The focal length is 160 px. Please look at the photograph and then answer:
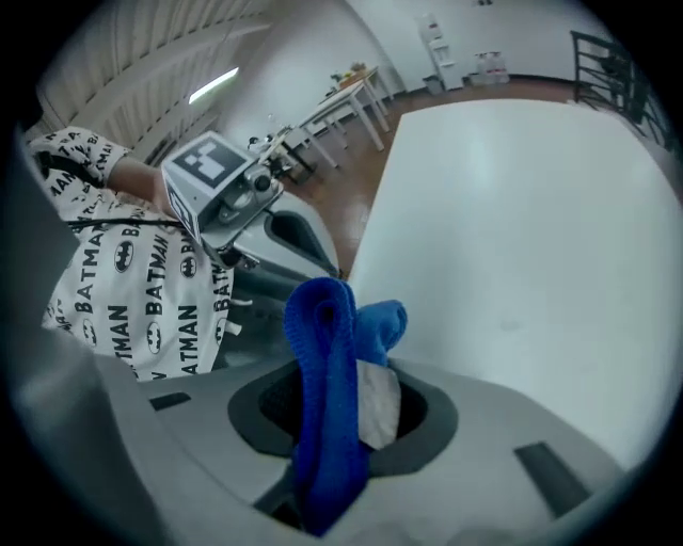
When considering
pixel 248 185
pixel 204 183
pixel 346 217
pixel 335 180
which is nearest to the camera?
pixel 204 183

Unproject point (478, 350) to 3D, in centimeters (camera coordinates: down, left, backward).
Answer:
(7.0, -11.9, -10.6)

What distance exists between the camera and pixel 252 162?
0.128m

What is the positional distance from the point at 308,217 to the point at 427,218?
0.147 meters

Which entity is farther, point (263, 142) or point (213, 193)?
point (263, 142)

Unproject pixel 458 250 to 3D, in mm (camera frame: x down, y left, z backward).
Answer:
(-22, -125, -150)

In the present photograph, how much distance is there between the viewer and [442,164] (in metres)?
0.200

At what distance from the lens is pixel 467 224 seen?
0.152m

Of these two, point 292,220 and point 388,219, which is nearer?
point 292,220

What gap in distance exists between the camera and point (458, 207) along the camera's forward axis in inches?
6.50

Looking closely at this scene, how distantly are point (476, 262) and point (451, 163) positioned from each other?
0.170 m

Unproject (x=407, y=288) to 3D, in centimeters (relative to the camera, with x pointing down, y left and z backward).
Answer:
(2.0, -7.2, -16.9)

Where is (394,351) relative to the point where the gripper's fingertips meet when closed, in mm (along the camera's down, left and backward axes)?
(30, -61, -43)

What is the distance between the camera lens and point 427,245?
173 millimetres

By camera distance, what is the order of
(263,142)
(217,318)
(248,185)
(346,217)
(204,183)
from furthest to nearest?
(263,142)
(346,217)
(217,318)
(248,185)
(204,183)

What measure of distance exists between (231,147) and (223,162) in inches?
0.91

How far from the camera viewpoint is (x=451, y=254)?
153 millimetres

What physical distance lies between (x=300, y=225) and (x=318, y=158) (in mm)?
3339

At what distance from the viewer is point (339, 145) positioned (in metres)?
2.468

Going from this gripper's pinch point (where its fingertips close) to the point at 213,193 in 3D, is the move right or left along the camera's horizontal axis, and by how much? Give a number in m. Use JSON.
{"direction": "left", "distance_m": 0.103}

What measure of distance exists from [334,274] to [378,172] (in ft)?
6.048

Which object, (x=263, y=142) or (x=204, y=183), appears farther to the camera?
(x=263, y=142)

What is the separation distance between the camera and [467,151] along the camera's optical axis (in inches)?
7.08

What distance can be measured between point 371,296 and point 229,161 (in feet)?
0.694

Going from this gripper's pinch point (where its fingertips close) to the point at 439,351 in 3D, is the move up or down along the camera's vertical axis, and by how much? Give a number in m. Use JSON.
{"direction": "down", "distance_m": 0.022}

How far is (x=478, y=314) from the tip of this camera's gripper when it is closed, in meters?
0.133

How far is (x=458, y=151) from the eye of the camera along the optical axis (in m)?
0.190
